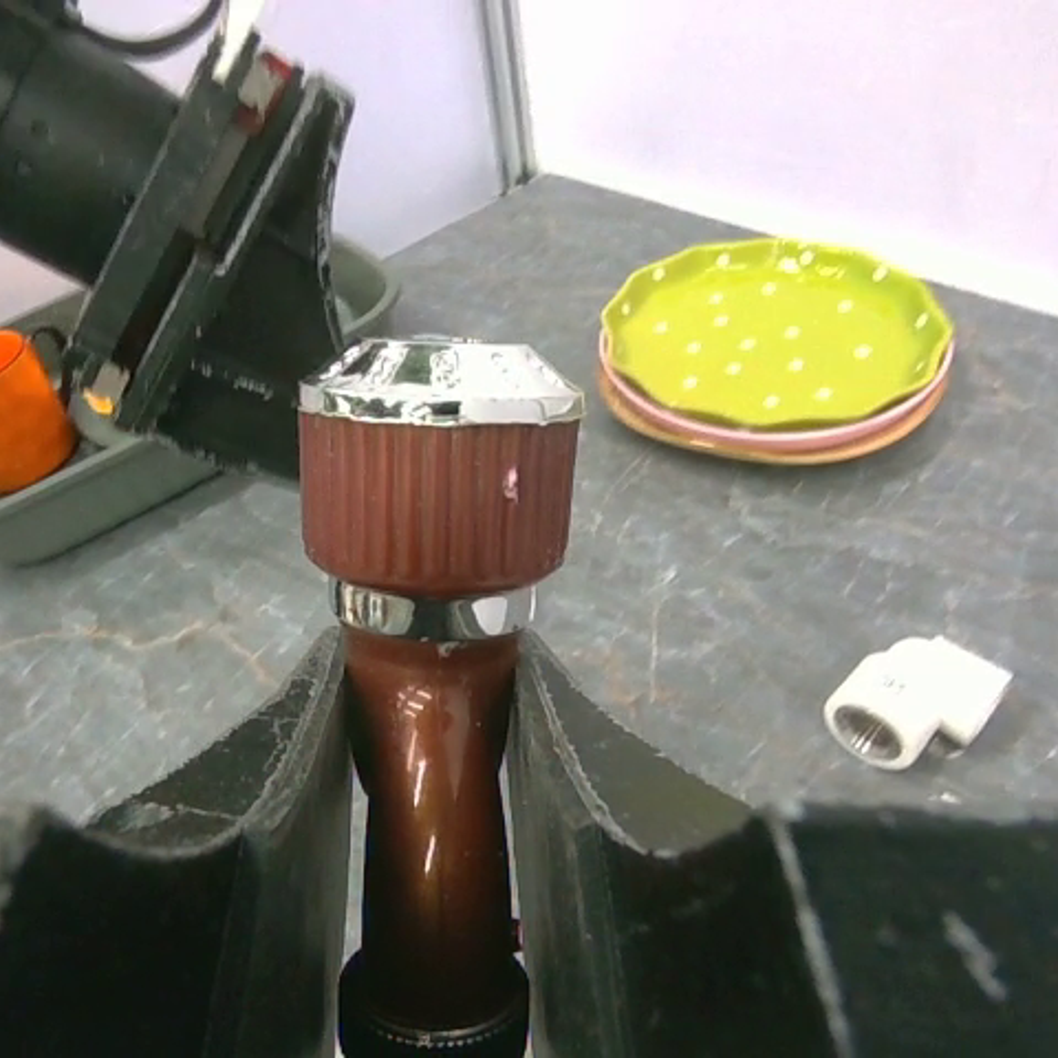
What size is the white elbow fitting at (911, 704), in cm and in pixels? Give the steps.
Actual size: about 5.8 cm
Edges: (872, 764), (951, 645)
Size in the image = sqrt((951 - 872)^2 + (764 - 645)^2) = 143 px
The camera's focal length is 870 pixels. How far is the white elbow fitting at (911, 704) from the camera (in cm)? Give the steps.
Distance from the camera = focal length * actual size / size in the image = 870 * 5.8 / 143 = 35.3 cm
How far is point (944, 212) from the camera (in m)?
0.59
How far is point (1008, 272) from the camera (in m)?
0.57
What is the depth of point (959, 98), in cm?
54.5
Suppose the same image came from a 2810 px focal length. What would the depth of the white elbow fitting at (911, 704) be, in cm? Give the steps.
Distance from the camera = focal length * actual size / size in the image = 2810 * 5.8 / 143 = 114.0 cm
